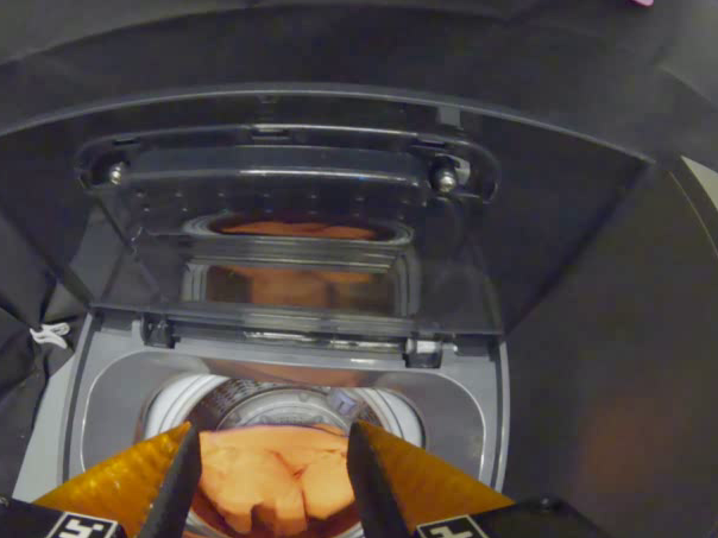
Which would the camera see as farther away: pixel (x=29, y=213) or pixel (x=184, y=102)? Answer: pixel (x=29, y=213)
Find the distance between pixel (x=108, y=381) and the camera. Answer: 0.250 m
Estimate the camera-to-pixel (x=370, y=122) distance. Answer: 0.143 m
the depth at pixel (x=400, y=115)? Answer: 0.140 m
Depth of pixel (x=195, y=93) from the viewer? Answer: 0.125 m
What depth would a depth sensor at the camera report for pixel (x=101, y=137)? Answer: 0.132 m
